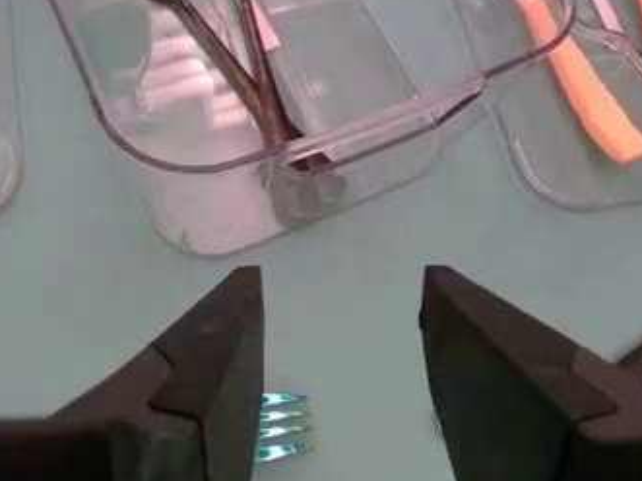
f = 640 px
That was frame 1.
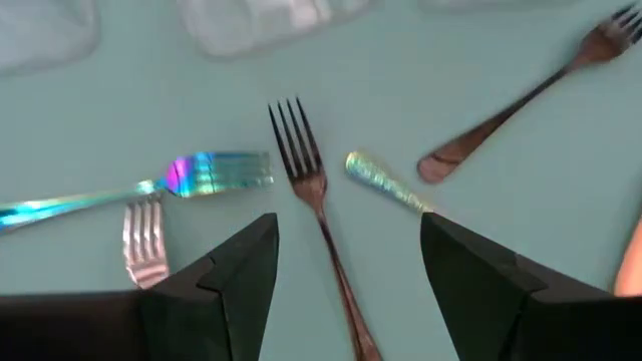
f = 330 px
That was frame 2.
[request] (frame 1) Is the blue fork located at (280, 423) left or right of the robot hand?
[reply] left
